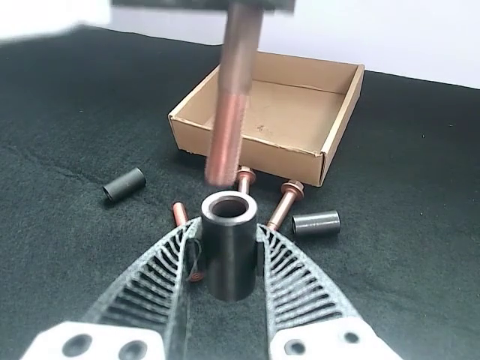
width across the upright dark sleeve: 2.0 centimetres.
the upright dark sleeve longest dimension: 4.1 centimetres.
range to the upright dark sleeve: 11.4 centimetres.
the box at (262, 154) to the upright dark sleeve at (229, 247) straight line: 20.0 centimetres.
